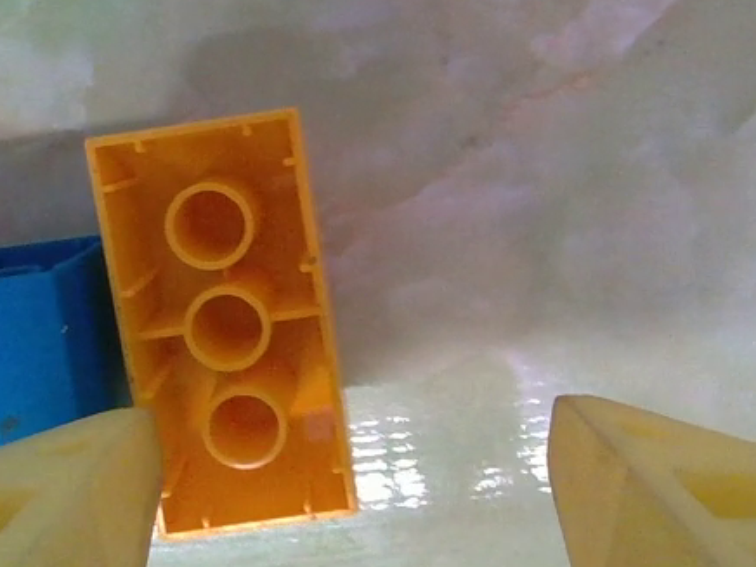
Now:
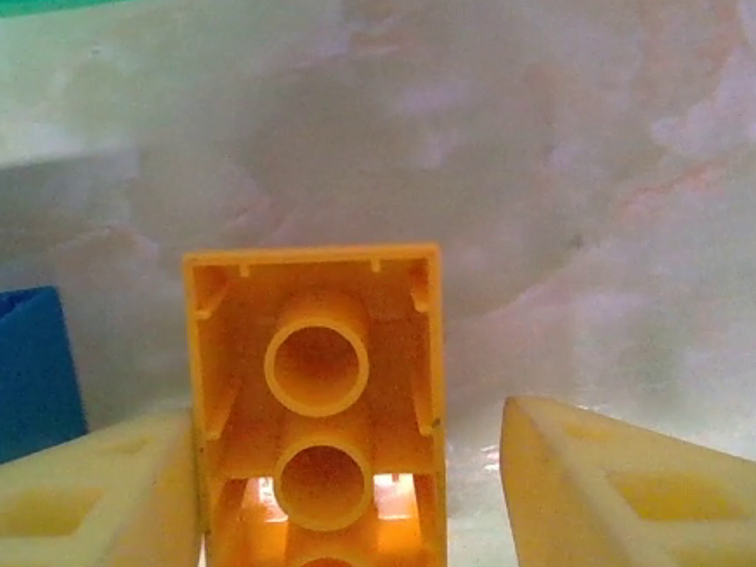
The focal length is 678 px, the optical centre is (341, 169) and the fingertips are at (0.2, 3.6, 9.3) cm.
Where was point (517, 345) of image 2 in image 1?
[421, 233]
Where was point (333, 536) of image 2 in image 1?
[240, 375]
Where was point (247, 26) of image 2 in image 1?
out of view
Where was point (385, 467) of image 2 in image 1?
[282, 314]
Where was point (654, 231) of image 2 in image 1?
[536, 133]
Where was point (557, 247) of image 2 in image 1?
[454, 146]
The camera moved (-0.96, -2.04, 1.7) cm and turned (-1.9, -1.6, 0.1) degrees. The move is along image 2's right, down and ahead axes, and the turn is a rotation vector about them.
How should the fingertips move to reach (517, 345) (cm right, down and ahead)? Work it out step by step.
In image 1: (421, 233)
Lens distortion: small
Corrected for the turn = (421, 233) rotated by (1.9, 1.6, -0.1) degrees = (440, 210)
Disparity in y = 210 - 345 = -135 px
Pixels from centre = 210 - 169 = 41 px
Depth = (focal length × move down - pixels from centre × move ahead) / disparity = (678 × (-2.04) - 41 × 1.7) / (-135) = (-1383.12 - 69.7) / (-135) = -1452.82 / (-135) = 10.8 cm
Right of the camera = (x - centre x) × depth / focal length = (517 - 341) × 10.8 / 678 = 2.8 cm
Down from the camera = (y - centre y) × depth / focal length = (345 - 169) × 10.8 / 678 = 2.8 cm
From the fingertips = (right, down, depth) - fingertips = (2.8, 2.8, 10.8) - (0.2, 3.6, 9.3) = (2.6, -0.8, 1.5) cm
Between the fingers? no
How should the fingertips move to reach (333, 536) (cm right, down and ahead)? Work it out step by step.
In image 1: (240, 375)
Lens distortion: small
Corrected for the turn = (240, 375) rotated by (1.9, 1.6, -0.1) degrees = (260, 350)
Disparity in y = 350 - 536 = -186 px
Pixels from centre = 350 - 169 = 181 px
Depth = (focal length × move down - pixels from centre × move ahead) / disparity = (678 × (-2.04) - 181 × 1.7) / (-186) = (-1383.12 - 307.7) / (-186) = -1690.82 / (-186) = 9.1 cm
Right of the camera = (x - centre x) × depth / focal length = (333 - 341) × 9.1 / 678 = -0.1 cm
Down from the camera = (y - centre y) × depth / focal length = (536 - 169) × 9.1 / 678 = 4.9 cm
From the fingertips = (right, down, depth) - fingertips = (-0.1, 4.9, 9.1) - (0.2, 3.6, 9.3) = (-0.3, 1.3, -0.2) cm
Between the fingers? maybe
